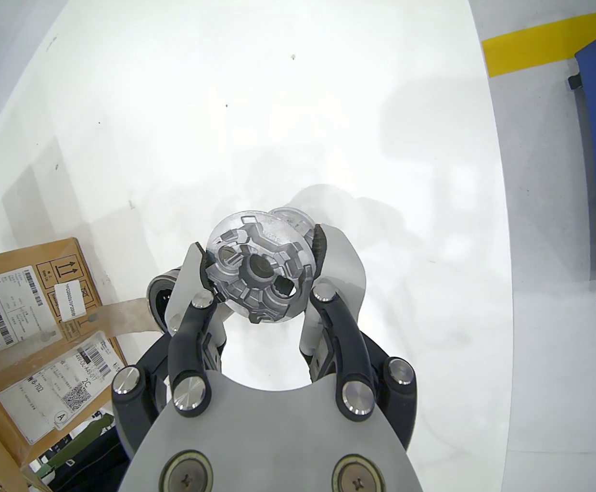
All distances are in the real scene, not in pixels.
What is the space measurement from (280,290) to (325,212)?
0.072m

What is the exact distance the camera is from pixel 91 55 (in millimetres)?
192

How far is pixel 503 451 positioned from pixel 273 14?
34.1cm

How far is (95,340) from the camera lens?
0.301m

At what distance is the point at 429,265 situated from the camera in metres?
0.146

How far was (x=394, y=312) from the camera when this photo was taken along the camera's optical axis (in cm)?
16.1

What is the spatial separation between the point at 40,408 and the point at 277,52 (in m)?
0.449

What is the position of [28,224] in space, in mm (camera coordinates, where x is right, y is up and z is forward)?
(-448, 34, 333)

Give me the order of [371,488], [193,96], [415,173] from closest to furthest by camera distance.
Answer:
[371,488]
[415,173]
[193,96]

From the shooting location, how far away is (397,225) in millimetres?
146

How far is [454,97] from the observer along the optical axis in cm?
11.8

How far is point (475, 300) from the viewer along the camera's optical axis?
14.2 cm

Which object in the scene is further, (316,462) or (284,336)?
(284,336)

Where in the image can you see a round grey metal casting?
(259, 273)

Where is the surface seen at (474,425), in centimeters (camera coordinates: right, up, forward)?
(12.7, -12.9, 16.3)

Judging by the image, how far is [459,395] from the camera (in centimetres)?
16.1

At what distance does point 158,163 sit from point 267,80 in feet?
0.405

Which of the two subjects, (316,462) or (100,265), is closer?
(316,462)
